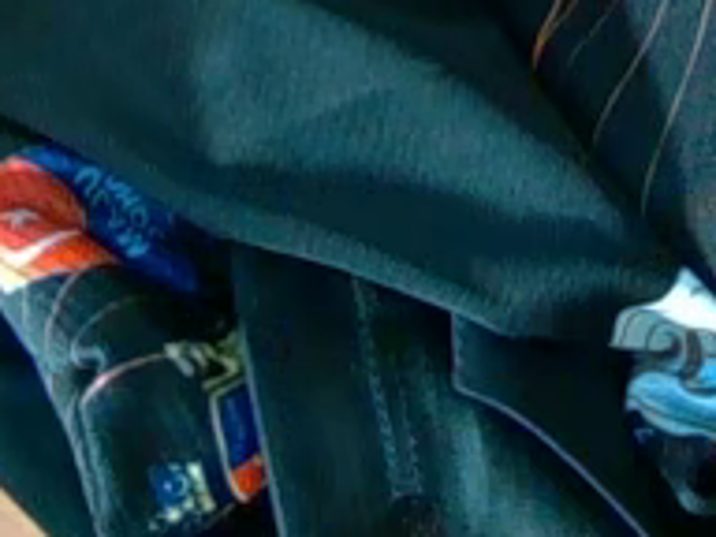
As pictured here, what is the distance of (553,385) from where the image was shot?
0.558 feet

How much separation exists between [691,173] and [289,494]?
7.2 centimetres

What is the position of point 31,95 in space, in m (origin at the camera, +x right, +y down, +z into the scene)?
(-0.053, -0.029, 0.216)

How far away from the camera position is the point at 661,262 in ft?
0.549

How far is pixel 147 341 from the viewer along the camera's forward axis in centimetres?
19.1

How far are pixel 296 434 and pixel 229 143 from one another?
46mm

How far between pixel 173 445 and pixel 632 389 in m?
0.067

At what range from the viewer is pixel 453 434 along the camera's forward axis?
0.578 feet

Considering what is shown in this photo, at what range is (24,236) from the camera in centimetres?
20.5

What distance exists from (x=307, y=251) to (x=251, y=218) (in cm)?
1.1

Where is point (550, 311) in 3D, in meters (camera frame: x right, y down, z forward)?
(0.027, 0.006, 0.169)

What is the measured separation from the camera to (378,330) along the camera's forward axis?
0.182 m

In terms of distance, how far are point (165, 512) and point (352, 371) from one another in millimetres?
35

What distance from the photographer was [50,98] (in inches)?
8.41

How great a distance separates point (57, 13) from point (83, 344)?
0.060 meters

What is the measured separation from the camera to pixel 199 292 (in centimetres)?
19.8

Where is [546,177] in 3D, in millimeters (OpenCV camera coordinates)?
(27, -13, 171)

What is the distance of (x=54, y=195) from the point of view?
20.7 centimetres
